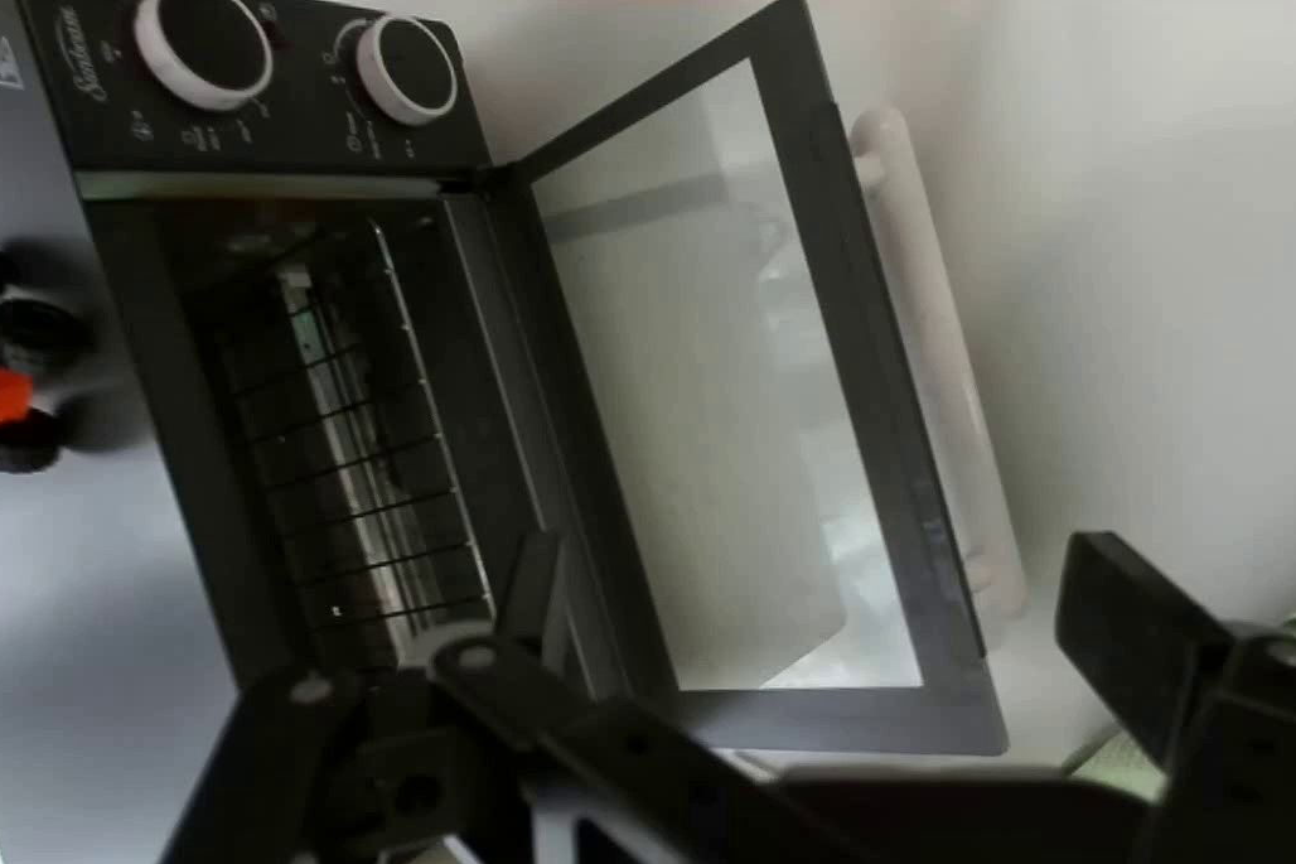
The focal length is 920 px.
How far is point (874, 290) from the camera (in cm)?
32.7
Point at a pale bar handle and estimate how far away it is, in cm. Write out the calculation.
Pixel: (941, 353)
Opposite edges: (873, 111), (1009, 619)
Size in pixels = sqrt((1009 - 873)^2 + (619 - 111)^2) = 526 px
Actual size ≈ 20.2 cm
Distance from the camera = focal length * actual size / size in pixels = 920 * 20.2 / 526 = 35.3 cm
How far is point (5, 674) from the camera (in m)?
0.377
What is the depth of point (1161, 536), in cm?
35.9
